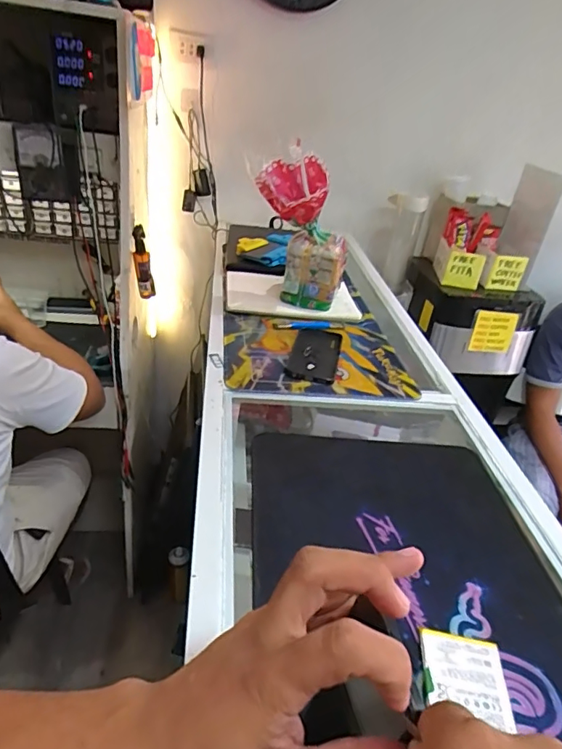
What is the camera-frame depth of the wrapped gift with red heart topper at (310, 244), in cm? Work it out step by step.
Opposite edges: (292, 146), (328, 310)
Real size across the view: about 30.2 cm
Size in the image = sqrt((328 - 292)^2 + (310 - 146)^2) = 168 px
Focal length: about 510 px
Depth = focal length * real size / size in the image = 510 * 30.2 / 168 = 91.7 cm
